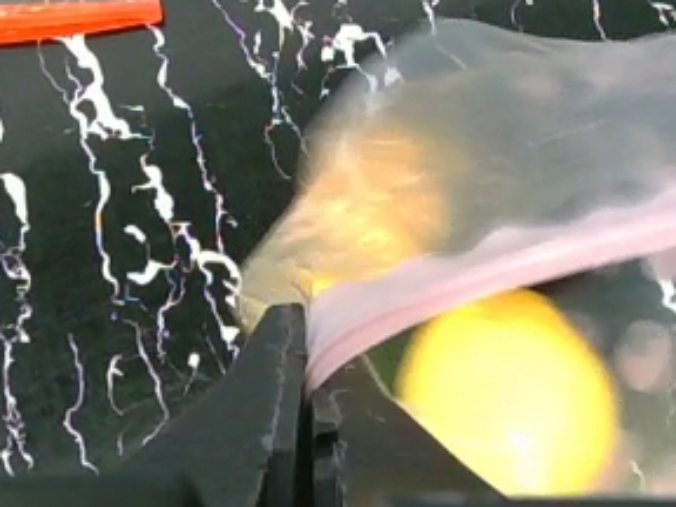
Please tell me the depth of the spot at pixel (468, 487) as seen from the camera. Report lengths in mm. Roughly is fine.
85 mm
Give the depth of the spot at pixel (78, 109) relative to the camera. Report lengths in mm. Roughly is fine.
455 mm
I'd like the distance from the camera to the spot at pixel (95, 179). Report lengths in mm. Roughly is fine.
450 mm
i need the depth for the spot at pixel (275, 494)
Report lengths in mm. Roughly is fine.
85 mm
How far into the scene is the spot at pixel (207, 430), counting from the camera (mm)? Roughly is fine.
96 mm
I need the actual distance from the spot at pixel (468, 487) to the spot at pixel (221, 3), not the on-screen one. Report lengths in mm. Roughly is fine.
409 mm
